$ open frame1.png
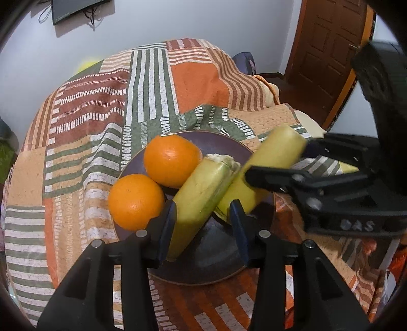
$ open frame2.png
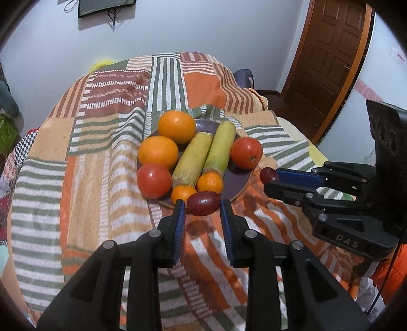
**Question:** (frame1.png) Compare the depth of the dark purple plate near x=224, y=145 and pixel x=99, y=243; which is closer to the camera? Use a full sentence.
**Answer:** Comparing the dark purple plate near x=224, y=145 with pixel x=99, y=243, the nearer to the camera is pixel x=99, y=243.

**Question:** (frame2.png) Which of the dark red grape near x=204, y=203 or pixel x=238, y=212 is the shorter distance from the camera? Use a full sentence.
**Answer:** Looking at the dark red grape near x=204, y=203 and pixel x=238, y=212, what sits nearer the lens is the dark red grape near x=204, y=203.

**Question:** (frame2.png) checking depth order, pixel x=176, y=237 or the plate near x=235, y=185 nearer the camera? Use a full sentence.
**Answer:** Comparing pixel x=176, y=237 and the plate near x=235, y=185, the smaller distance from the camera belongs to pixel x=176, y=237.

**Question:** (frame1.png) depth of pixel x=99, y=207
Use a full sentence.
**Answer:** The estimated depth of pixel x=99, y=207 from the camera is 148 millimetres.

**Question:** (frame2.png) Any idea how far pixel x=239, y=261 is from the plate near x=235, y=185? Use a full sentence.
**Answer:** A string stretched from pixel x=239, y=261 to the plate near x=235, y=185 would measure 171 millimetres.

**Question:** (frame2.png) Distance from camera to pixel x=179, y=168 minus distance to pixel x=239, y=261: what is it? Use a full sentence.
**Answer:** The difference in camera distance, pixel x=179, y=168 minus pixel x=239, y=261, is 152 millimetres.

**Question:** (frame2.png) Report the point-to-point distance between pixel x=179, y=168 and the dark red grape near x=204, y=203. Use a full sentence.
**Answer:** The estimated distance from the dark red grape near x=204, y=203 to pixel x=179, y=168 is 107 millimetres.

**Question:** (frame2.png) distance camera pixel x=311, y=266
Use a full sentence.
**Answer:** Measured from the camera, pixel x=311, y=266 is 48 millimetres away.

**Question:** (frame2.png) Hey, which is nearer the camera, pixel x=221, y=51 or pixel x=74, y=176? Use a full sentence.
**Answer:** Comparing pixel x=221, y=51 and pixel x=74, y=176, the smaller distance from the camera belongs to pixel x=74, y=176.

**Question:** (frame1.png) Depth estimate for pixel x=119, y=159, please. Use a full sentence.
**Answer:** Looking through the camera, pixel x=119, y=159 is about 212 millimetres away.

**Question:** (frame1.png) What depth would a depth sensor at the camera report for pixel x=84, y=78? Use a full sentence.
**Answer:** Pixel x=84, y=78 sits 253 millimetres from the camera.

